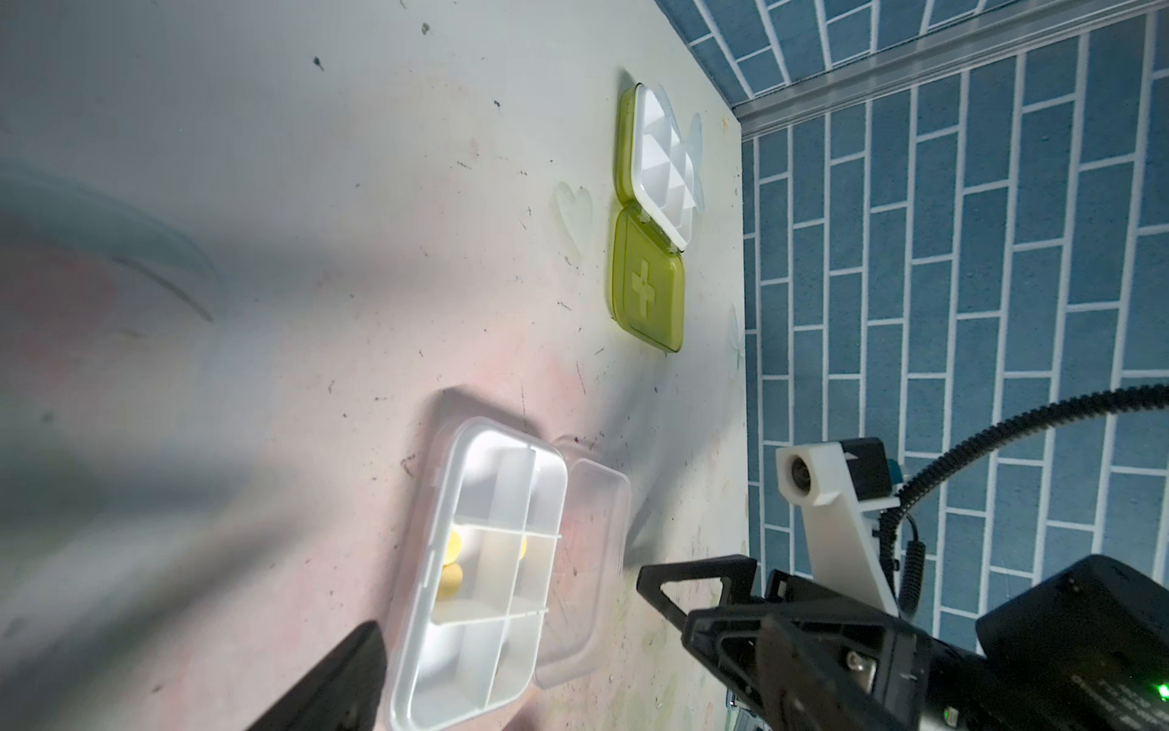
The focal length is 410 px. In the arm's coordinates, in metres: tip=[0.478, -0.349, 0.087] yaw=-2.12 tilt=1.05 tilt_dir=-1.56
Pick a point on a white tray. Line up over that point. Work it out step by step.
White tray: at (464, 653)
Spot straight below the gripper: (397, 560)
Gap right in the image ≈ 0.028 m
Gap up in the image ≈ -0.042 m
Image right, in the arm's axes = (cos(yaw), sin(yaw)) = (cos(-2.12), sin(-2.12)) = (-0.522, -0.853)
Image up, in the arm's axes = (-sin(yaw), cos(yaw)) = (0.853, -0.522)
Move = gap right × image right + gap up × image up = 0.028 × (-0.522, -0.853) + (-0.042) × (0.853, -0.522) = (-0.050, -0.002) m
Target = tip + move = (0.478, -0.349) + (-0.050, -0.002) = (0.428, -0.351) m
Distance to move = √((-0.050)² + (-0.002)²) = 0.050 m
Lined up to begin with (within 0.02 m)? 0.050 ≥ 0.02, so no
